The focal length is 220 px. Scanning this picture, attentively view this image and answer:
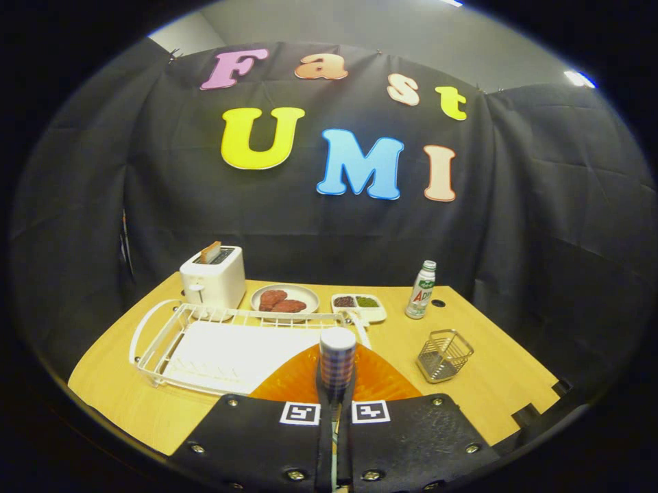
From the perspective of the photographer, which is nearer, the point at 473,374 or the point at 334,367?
the point at 334,367

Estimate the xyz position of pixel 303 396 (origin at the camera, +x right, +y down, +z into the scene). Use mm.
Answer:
(-12, 72, 74)

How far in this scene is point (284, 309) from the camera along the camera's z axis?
0.573m

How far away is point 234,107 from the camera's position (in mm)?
689

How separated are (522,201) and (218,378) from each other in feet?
4.428

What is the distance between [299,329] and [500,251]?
102.8cm

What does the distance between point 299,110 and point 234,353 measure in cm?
96.2

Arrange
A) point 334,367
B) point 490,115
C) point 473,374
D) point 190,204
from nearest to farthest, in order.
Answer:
point 334,367, point 473,374, point 190,204, point 490,115

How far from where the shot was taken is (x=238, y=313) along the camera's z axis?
1.549 feet

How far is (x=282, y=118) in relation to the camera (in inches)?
29.28

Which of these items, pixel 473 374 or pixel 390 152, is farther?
pixel 390 152

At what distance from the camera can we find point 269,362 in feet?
1.270

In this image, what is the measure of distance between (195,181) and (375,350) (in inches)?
35.27

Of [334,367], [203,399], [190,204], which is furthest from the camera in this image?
[190,204]

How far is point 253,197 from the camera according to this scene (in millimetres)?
801

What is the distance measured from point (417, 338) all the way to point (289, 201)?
68.8cm

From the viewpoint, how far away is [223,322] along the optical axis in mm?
494

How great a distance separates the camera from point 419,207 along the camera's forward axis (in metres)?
0.944

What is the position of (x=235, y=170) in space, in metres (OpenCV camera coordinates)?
(-0.358, -0.333, 0.762)

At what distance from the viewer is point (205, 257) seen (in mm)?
514

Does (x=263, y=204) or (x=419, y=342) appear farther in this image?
(x=263, y=204)

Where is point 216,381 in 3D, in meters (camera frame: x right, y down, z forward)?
(-0.216, 0.283, 0.306)

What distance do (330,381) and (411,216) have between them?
3.173 feet
